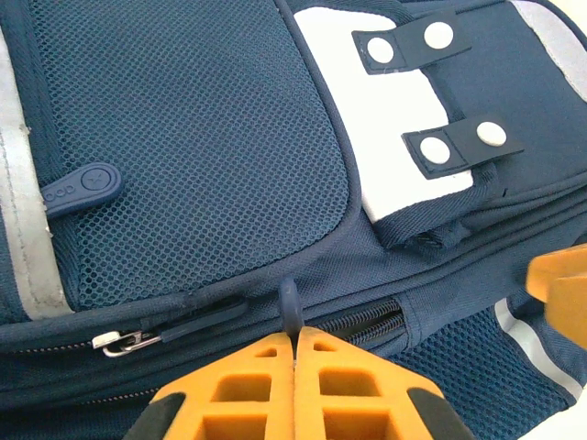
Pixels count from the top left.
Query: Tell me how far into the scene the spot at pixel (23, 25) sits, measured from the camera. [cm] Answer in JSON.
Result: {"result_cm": 11.8}
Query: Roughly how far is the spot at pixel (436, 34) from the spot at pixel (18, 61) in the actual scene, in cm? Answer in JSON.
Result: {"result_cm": 17.8}
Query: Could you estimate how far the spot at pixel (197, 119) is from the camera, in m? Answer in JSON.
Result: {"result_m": 0.124}
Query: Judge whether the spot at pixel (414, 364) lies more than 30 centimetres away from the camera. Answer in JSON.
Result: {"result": false}
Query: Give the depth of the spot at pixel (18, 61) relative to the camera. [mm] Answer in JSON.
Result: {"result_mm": 111}
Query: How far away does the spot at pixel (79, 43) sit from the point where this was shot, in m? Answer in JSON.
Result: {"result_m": 0.122}
